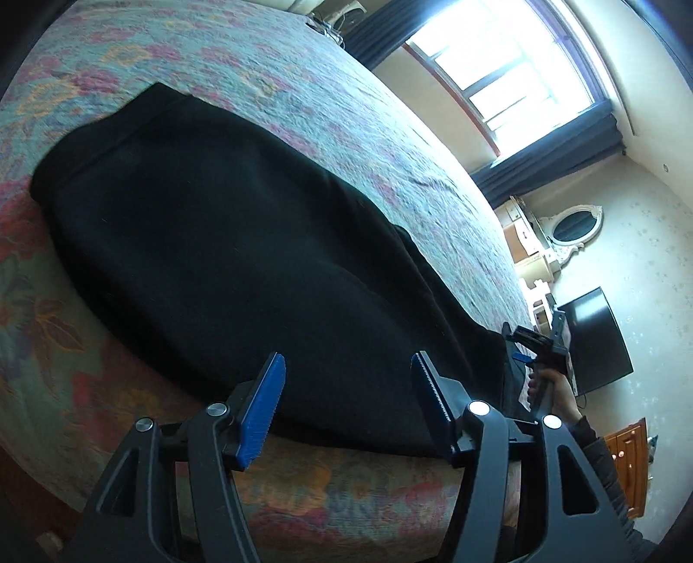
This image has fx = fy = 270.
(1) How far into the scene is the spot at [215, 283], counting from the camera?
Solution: roughly 133 millimetres
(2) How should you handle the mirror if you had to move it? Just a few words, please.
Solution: Gently, holding it by its frame.
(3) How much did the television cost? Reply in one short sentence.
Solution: I can't tell the television's price from a photo.
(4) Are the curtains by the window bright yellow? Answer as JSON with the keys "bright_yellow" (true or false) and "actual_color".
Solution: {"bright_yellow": false, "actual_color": "dark blue-grey"}
